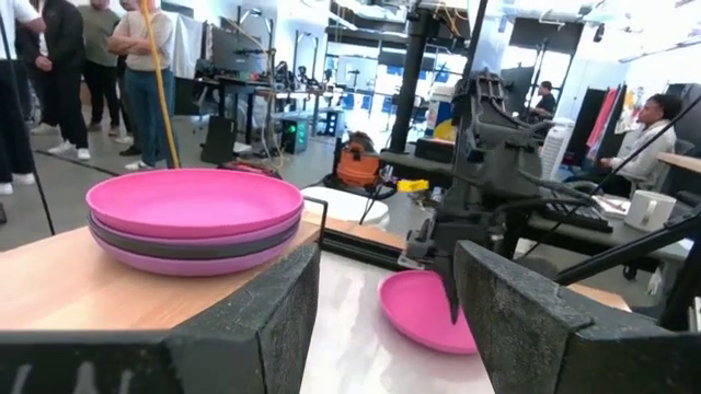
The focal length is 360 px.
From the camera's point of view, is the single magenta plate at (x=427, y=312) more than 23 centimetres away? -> yes
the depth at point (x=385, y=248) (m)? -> 0.732 metres
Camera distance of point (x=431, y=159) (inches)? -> 41.2 inches
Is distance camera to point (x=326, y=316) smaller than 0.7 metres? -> yes
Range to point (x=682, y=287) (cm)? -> 55.3 centimetres
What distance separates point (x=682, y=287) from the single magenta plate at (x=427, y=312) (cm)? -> 40.5 centimetres
